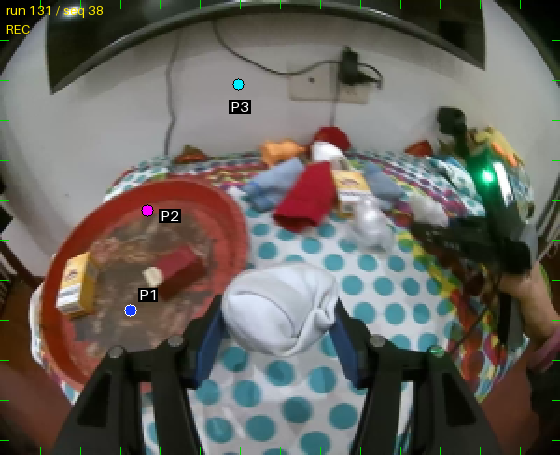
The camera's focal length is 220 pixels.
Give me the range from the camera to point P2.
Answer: 0.319 meters
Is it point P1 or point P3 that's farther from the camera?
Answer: point P3
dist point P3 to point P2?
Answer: 0.295 meters
